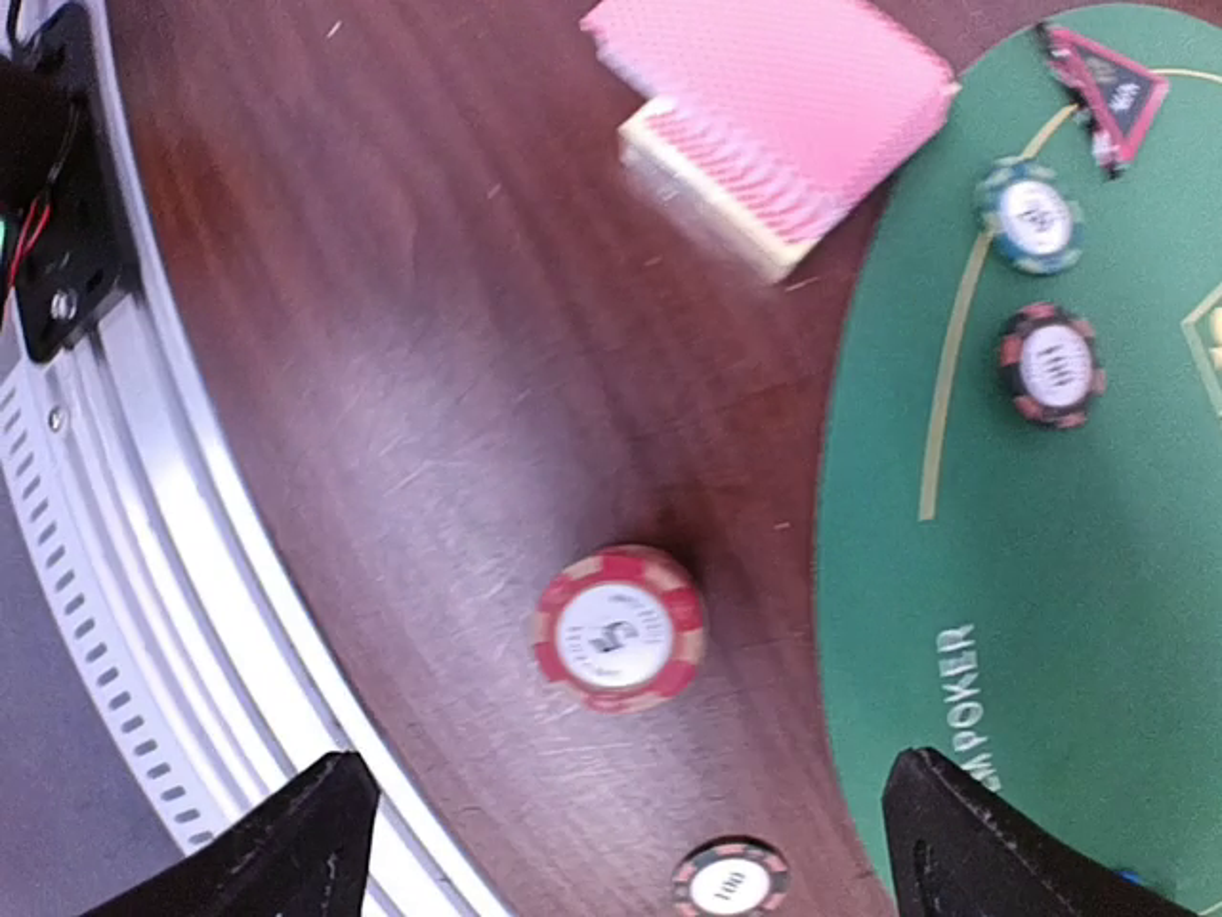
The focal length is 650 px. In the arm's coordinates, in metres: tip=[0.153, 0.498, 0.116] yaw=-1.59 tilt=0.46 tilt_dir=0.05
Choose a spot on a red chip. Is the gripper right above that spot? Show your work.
Red chip: at (621, 616)
Going straight down, the gripper lands at: (638, 691)
Offset right in the image ≈ -0.004 m
Offset up in the image ≈ 0.019 m
Image right, in the arm's axes = (cos(yaw), sin(yaw)) = (cos(-1.59), sin(-1.59)) = (-0.019, -1.000)
Image up, in the arm's axes = (-sin(yaw), cos(yaw)) = (1.000, -0.019)
Move = offset right × image right + offset up × image up = -0.004 × (-0.019, -1.000) + 0.019 × (1.000, -0.019) = (0.019, 0.004) m
Goal = tip + move = (0.153, 0.498) + (0.019, 0.004) = (0.172, 0.502) m
Length of the move = √(0.019² + 0.004²) = 0.019 m
Lined up (within 0.02 m)? 0.019 < 0.02, so yes
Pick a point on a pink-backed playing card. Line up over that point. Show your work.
Pink-backed playing card: at (799, 100)
Going straight down, the gripper lands at: (638, 691)
Offset right in the image ≈ 0.047 m
Offset up in the image ≈ 0.154 m
Image right, in the arm's axes = (cos(yaw), sin(yaw)) = (cos(-1.59), sin(-1.59)) = (-0.019, -1.000)
Image up, in the arm's axes = (-sin(yaw), cos(yaw)) = (1.000, -0.019)
Move = offset right × image right + offset up × image up = 0.047 × (-0.019, -1.000) + 0.154 × (1.000, -0.019) = (0.153, -0.050) m
Goal = tip + move = (0.153, 0.498) + (0.153, -0.050) = (0.306, 0.448) m
Length of the move = √(0.153² + (-0.050)²) = 0.161 m
Lined up before the move (within 0.02 m)? 0.161 ≥ 0.02, so no
